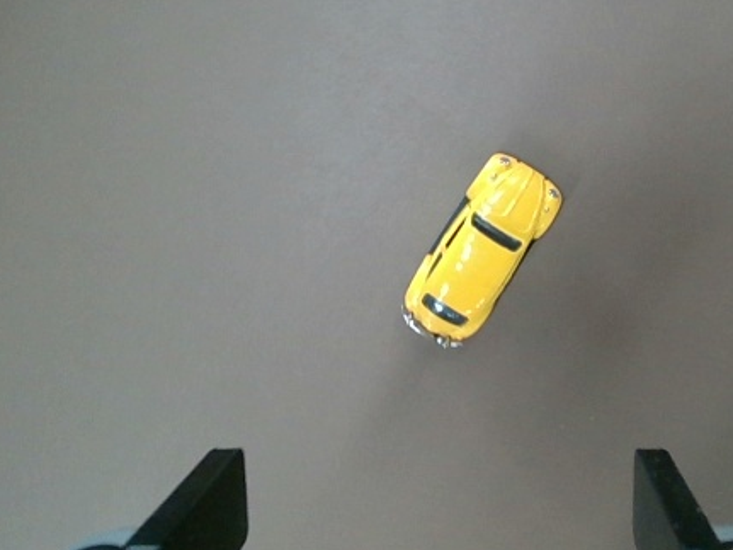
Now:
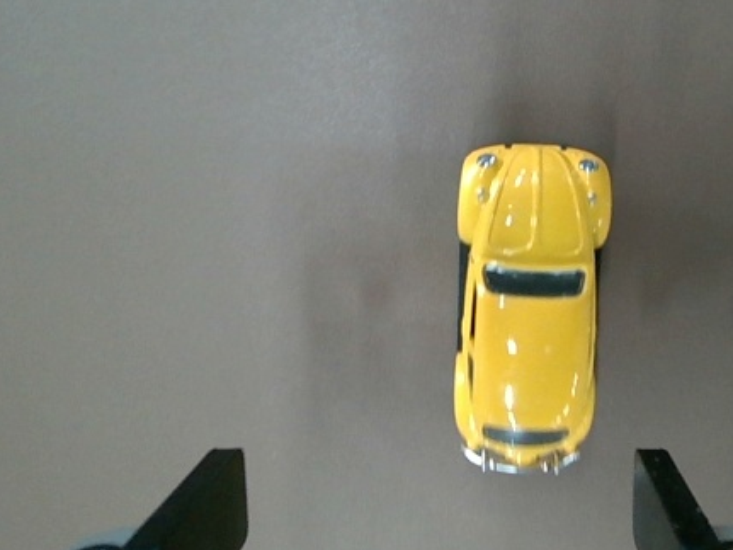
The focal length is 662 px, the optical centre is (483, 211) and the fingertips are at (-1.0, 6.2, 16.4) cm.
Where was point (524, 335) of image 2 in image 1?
[474, 258]
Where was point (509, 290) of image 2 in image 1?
[480, 230]
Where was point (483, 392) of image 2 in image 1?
[435, 279]
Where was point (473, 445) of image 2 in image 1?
[409, 305]
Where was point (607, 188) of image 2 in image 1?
[556, 210]
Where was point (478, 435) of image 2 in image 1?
[417, 299]
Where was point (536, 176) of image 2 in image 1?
[524, 184]
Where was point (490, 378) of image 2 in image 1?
[443, 273]
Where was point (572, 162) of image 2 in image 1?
[546, 187]
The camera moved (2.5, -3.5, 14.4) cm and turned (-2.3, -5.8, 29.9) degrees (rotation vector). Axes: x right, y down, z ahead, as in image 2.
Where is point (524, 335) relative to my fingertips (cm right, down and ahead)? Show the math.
Match in image 1: (474, 258)
Lens distortion: small
With the camera's turn undone = (474, 258) rotated by (2.3, 5.8, -29.9) degrees = (556, 214)
Shift in y = 214 − 335 = -121 px
Pixels from centre = 214 − 211 = 3 px
Depth = (focal length × move down − pixels from centre × move ahead) / shift = (662 × (-3.5) − 3 × 14.4) / (-121) = (-2317 − 43.2) / (-121) = -2360.2 / (-121) = 19.5 cm
Right of the camera = (x − centre x) × depth / focal length = (524 − 483) × 19.5 / 662 = 1.2 cm
Down from the camera = (y − centre y) × depth / focal length = (335 − 211) × 19.5 / 662 = 3.7 cm
Offset = (right, down, depth) − fingertips = (1.2, 3.7, 19.5) − (-1.0, 6.2, 16.4) = (2.2, -2.5, 3.1) cm
Would the fingertips close on that exact spot? no
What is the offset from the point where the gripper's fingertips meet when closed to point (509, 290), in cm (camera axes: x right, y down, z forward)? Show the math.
Match in image 1: (480, 230)
Lens distortion: small
With the camera's turn undone = (480, 230) rotated by (2.3, 5.8, -29.9) degrees = (547, 186)
Shift in y = 186 − 290 = -104 px
Pixels from centre = 186 − 211 = -25 px
Depth = (focal length × move down − pixels from centre × move ahead) / shift = (662 × (-3.5) − (-25) × 14.4) / (-104) = (-2317 − (-360)) / (-104) = -1957 / (-104) = 18.8 cm
Right of the camera = (x − centre x) × depth / focal length = (509 − 483) × 18.8 / 662 = 0.7 cm
Down from the camera = (y − centre y) × depth / focal length = (290 − 211) × 18.8 / 662 = 2.2 cm
Offset = (right, down, depth) − fingertips = (0.7, 2.2, 18.8) − (-1.0, 6.2, 16.4) = (1.7, -4.0, 2.4) cm
Would the fingertips close on that exact spot? no
